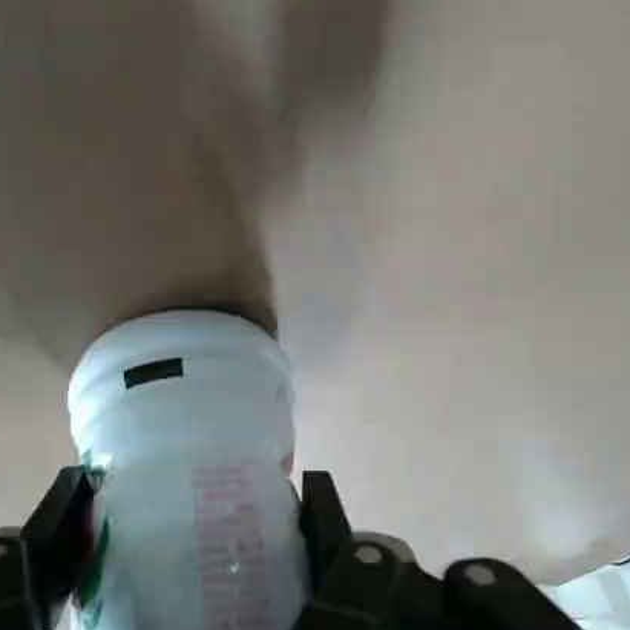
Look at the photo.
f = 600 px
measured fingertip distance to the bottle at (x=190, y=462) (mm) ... 29
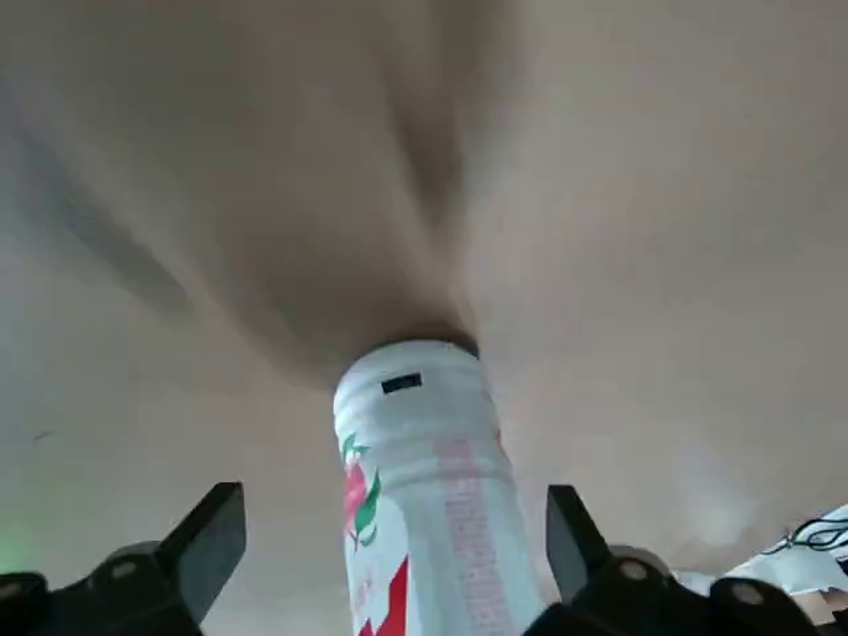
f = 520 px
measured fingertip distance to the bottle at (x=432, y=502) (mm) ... 11
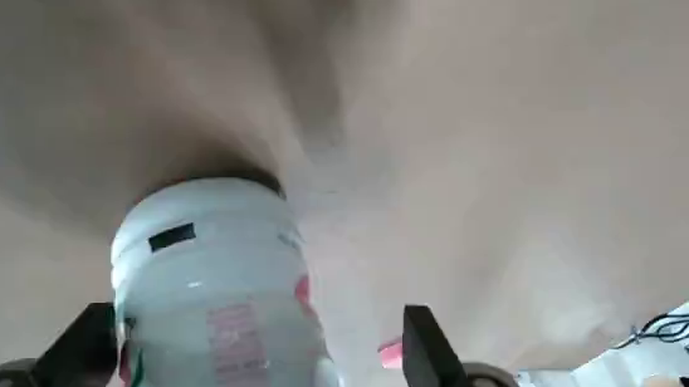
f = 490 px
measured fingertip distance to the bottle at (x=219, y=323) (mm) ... 31
